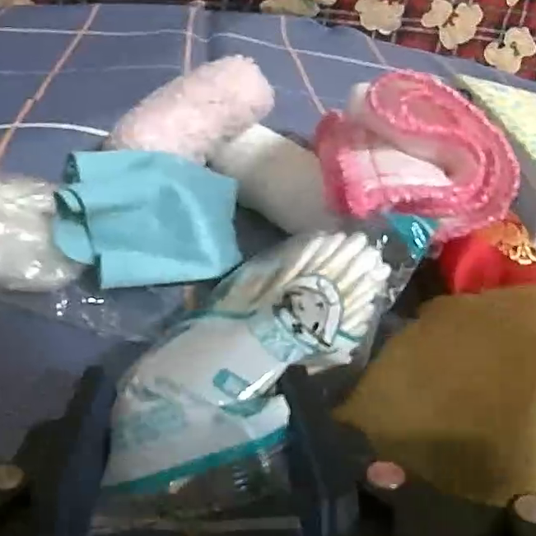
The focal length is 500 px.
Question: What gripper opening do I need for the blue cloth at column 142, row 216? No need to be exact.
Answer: 4 cm

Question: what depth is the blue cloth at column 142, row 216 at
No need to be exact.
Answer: 16 cm

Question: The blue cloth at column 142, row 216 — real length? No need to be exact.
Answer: 6 cm

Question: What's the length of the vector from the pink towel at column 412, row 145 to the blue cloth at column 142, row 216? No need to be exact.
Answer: 9 cm

